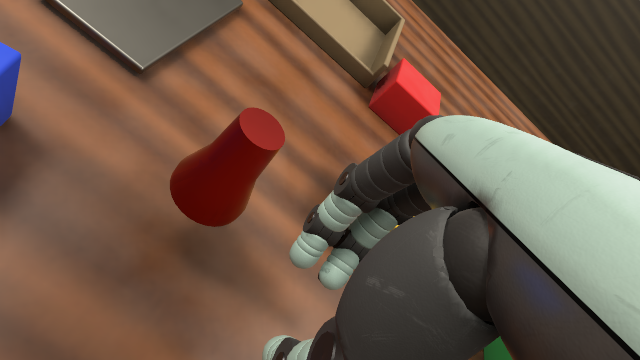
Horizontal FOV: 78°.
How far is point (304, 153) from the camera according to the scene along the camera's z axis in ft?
0.948

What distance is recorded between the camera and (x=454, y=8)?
171.0cm

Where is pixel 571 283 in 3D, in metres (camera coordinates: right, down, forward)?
(0.034, 0.014, 0.053)

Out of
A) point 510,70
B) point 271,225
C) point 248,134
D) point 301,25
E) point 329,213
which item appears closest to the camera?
point 248,134

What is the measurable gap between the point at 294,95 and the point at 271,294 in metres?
0.169

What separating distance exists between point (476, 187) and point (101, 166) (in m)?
0.176

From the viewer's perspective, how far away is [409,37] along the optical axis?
570 mm

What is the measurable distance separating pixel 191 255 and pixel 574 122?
211.9cm

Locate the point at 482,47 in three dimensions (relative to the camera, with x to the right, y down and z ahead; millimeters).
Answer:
(730, -595, 1775)

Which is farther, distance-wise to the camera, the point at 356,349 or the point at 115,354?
the point at 115,354

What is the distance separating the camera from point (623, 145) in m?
1.869

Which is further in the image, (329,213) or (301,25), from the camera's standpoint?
(301,25)

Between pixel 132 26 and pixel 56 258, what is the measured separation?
0.484 ft

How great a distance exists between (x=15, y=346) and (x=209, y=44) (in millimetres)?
218

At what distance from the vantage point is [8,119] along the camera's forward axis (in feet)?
0.575

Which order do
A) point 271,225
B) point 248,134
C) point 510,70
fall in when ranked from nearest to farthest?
point 248,134 → point 271,225 → point 510,70

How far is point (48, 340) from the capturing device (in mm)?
144

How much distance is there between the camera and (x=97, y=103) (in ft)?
0.677

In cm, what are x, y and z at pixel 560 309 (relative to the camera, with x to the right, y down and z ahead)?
(3.2, 1.7, 5.3)

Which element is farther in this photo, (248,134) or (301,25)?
(301,25)

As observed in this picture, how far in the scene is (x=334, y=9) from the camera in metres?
0.445

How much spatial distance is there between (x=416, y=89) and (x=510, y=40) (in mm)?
1627

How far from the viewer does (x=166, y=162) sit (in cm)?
21.3
